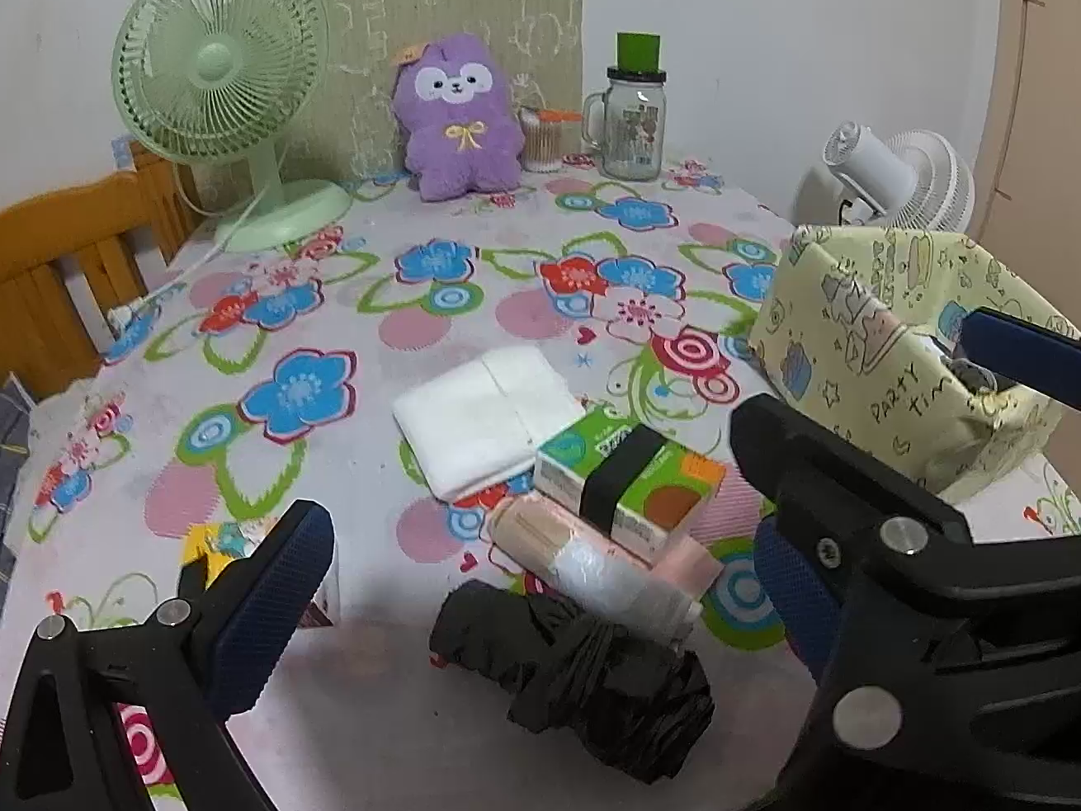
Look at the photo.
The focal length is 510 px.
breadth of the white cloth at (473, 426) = 8.9 cm
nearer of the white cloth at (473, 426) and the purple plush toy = the white cloth
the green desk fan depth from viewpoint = 31.3 cm
